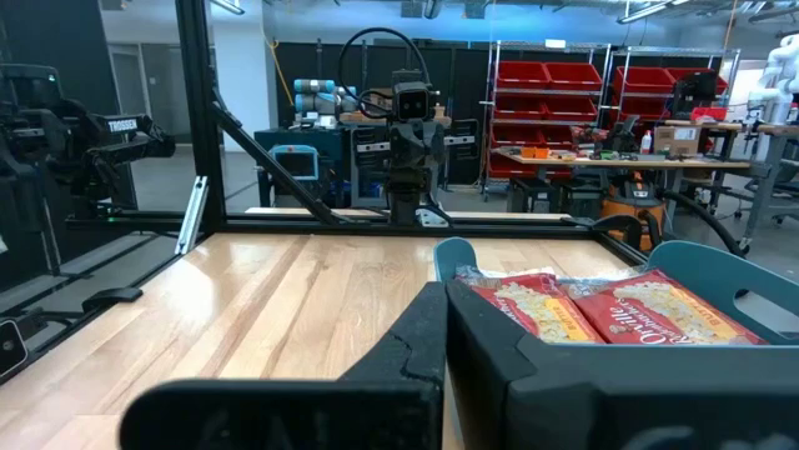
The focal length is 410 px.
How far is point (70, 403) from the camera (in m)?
0.335
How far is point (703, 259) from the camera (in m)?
0.376
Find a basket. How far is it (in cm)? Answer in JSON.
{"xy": [572, 75], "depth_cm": 428.0}
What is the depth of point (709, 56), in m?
4.261
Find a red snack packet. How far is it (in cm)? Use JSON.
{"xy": [528, 298], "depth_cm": 36.3}
